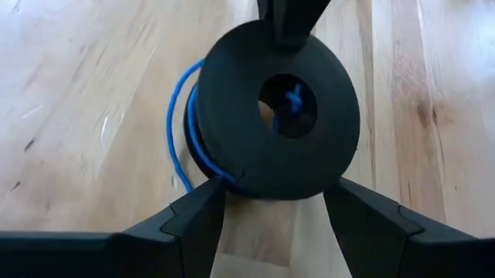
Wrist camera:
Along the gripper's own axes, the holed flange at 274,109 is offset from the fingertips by 0.0 cm right, 3.2 cm up and 0.5 cm forward.
